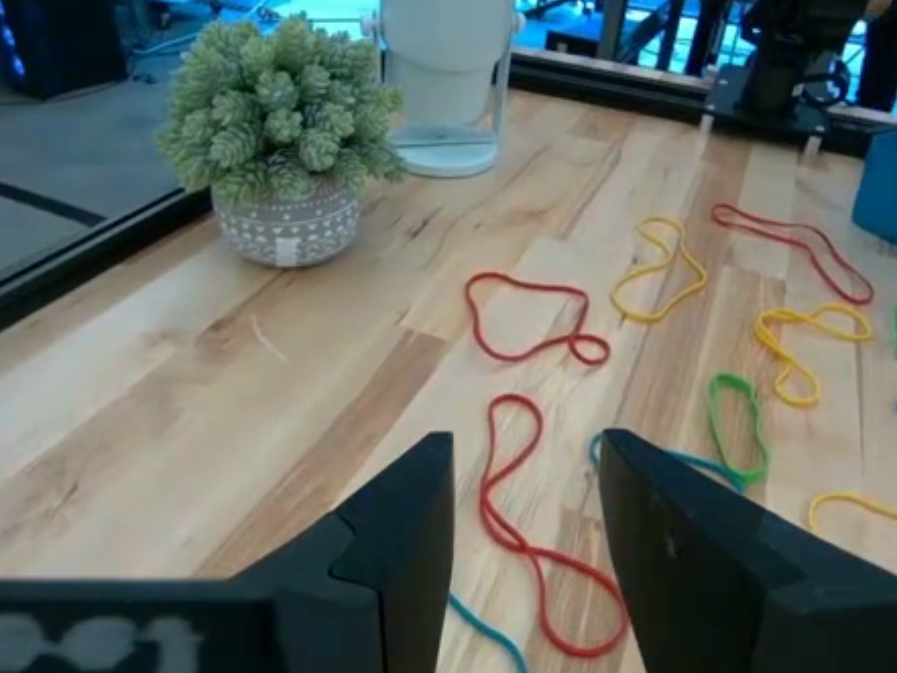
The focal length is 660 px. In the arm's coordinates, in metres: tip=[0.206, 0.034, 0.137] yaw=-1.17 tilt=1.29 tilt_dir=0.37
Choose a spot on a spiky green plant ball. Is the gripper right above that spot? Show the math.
Spiky green plant ball: pixel (281, 108)
Where the gripper would land: below the picture
Gap right in the picture ≈ -0.111 m
Gap up in the picture ≈ 0.281 m
Picture right, in the arm's axes = (cos(yaw), sin(yaw)) = (cos(-1.17), sin(-1.17)) = (0.390, -0.921)
Picture up, in the arm's axes = (-sin(yaw), cos(yaw)) = (0.921, 0.390)
Move = gap right × picture right + gap up × picture up = -0.111 × (0.390, -0.921) + 0.281 × (0.921, 0.390) = (0.216, 0.212) m
Goal = tip + move = (0.206, 0.034) + (0.216, 0.212) = (0.422, 0.246) m
Length of the move = √(0.216² + 0.212²) = 0.303 m
Lined up (within 0.02 m)? 0.303 ≥ 0.02, so no
